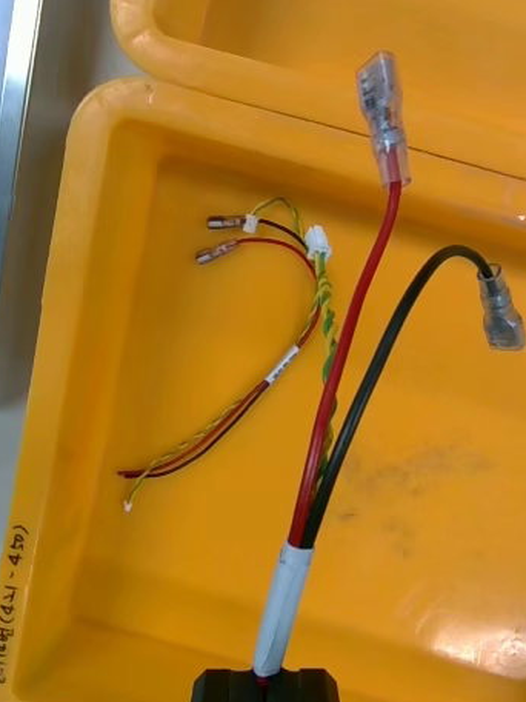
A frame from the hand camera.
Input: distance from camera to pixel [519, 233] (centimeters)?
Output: 24.3 cm
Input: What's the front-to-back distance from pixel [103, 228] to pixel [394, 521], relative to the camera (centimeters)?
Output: 7.0 cm
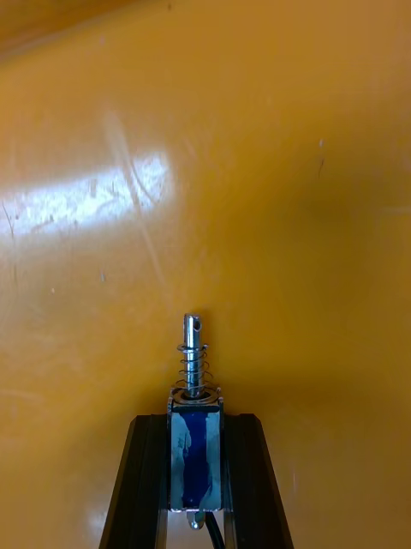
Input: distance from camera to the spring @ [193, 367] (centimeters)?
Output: 9.8 cm
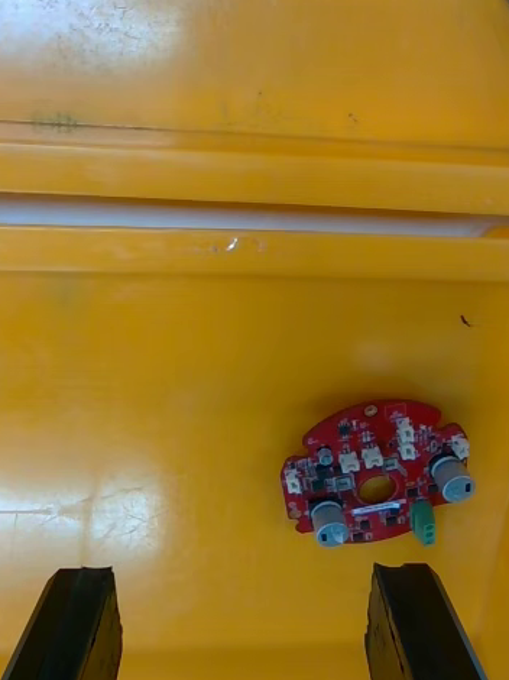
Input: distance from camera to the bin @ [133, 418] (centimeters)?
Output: 26.6 cm
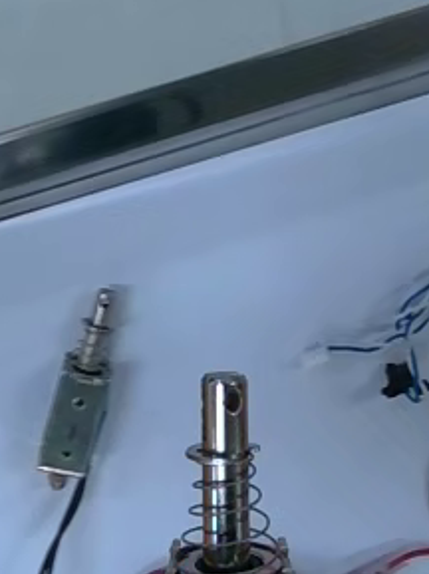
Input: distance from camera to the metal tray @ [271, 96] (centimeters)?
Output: 18.2 cm
